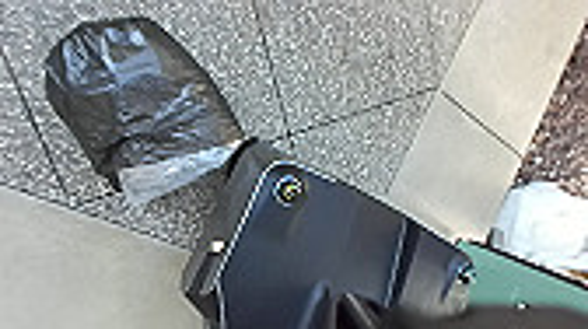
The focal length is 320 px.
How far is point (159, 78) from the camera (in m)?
0.589
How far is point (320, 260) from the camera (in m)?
0.638
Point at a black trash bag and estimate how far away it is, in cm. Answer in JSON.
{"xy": [138, 99], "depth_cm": 57.7}
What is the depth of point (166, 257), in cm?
81.1
